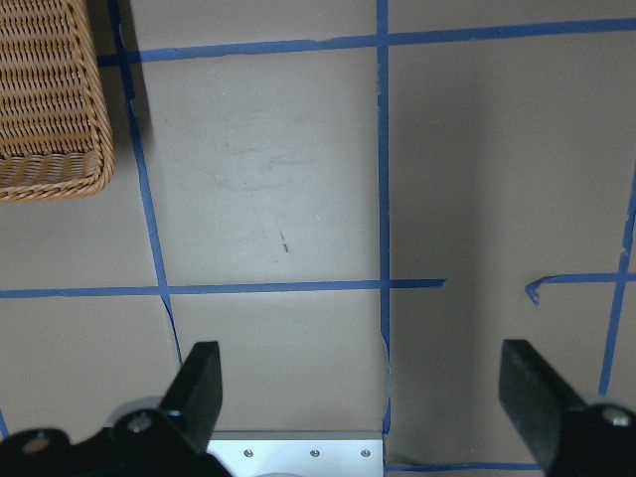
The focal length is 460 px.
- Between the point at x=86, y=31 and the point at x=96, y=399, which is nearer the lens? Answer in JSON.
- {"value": "point at x=86, y=31"}
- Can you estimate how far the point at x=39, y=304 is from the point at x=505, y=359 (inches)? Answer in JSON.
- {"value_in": 20.6}
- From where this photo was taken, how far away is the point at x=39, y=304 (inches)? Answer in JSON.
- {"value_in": 20.0}
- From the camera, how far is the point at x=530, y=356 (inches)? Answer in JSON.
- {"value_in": 4.9}
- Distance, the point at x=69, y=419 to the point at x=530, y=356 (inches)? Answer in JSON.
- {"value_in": 23.1}
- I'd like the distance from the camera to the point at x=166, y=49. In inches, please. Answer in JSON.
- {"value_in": 16.8}
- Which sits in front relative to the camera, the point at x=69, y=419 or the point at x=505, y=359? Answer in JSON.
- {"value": "point at x=505, y=359"}
